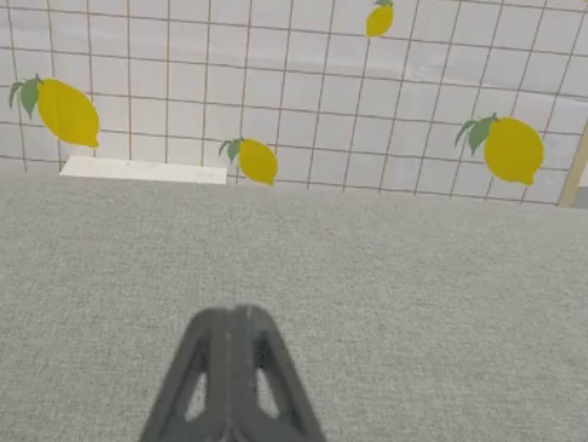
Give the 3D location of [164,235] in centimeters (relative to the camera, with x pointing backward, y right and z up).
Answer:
(-35.4, -6.7, -0.7)

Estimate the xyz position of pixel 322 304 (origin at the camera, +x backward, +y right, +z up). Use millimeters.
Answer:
(-312, 12, -37)

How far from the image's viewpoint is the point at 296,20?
0.855 metres

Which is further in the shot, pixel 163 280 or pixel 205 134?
pixel 205 134

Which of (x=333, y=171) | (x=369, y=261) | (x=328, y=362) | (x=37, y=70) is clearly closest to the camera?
(x=328, y=362)

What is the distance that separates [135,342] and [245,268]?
0.077 metres

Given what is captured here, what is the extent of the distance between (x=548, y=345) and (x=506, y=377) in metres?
0.035

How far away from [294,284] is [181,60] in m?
0.605

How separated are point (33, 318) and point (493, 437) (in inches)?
7.30

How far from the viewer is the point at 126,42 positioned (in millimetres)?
852

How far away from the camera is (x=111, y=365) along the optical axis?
258 millimetres

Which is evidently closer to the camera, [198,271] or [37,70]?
[198,271]

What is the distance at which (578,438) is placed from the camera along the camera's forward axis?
258 mm

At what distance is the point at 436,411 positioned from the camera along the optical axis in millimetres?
259

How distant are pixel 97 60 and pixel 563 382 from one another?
72.5 centimetres

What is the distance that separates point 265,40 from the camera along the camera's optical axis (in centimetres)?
86.4

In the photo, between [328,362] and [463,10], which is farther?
[463,10]

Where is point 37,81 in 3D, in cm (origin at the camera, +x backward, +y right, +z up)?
(-86.8, -32.8, 18.0)

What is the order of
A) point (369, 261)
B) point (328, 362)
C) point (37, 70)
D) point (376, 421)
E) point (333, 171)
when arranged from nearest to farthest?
point (376, 421), point (328, 362), point (369, 261), point (37, 70), point (333, 171)

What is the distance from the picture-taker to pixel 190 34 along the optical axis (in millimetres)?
854

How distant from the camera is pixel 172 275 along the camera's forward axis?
319 mm

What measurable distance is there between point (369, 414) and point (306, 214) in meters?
0.166

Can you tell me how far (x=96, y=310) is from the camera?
288 millimetres
